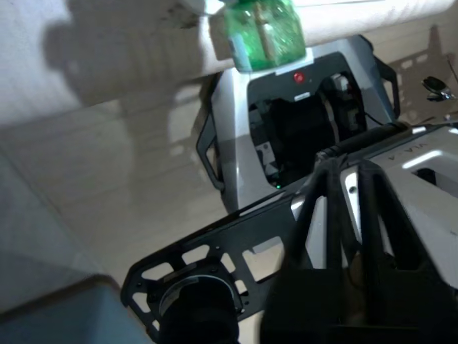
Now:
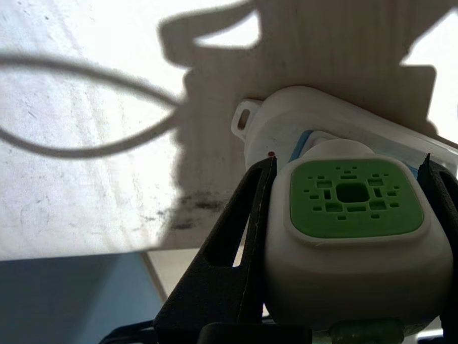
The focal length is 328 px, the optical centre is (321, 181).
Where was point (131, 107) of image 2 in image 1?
out of view
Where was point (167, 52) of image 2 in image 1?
out of view
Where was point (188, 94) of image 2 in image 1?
out of view
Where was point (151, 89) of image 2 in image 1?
out of view
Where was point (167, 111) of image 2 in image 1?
out of view
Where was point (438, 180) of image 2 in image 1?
on the gripper
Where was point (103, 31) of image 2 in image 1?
out of view
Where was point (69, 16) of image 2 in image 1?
out of view
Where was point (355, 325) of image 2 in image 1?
moved
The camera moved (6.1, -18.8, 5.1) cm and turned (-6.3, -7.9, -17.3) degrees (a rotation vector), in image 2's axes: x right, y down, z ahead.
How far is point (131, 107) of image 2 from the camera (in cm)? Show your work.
In image 1: out of view, so can't triangulate
Depth by eye: about 15.9 cm
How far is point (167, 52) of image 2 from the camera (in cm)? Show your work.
In image 1: out of view, so can't triangulate
Depth by eye: about 14.3 cm
